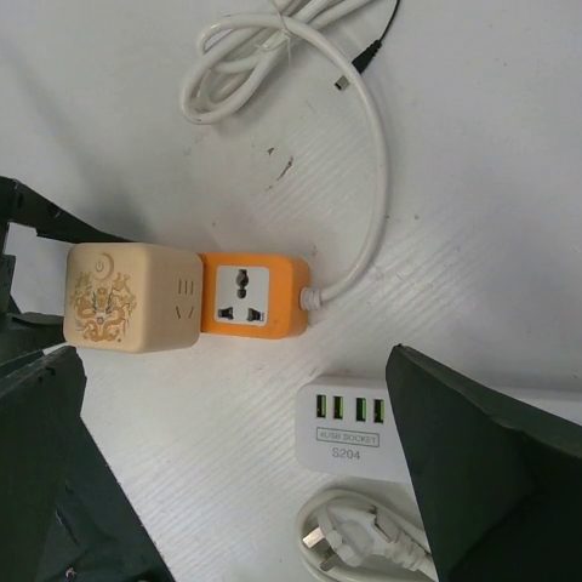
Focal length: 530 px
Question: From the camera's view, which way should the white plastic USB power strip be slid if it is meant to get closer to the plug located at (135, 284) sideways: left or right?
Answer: Left.

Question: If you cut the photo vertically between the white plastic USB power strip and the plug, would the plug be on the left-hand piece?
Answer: Yes.

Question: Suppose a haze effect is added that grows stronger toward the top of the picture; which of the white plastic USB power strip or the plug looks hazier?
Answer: The plug.

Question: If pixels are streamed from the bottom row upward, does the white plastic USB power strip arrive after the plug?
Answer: No.

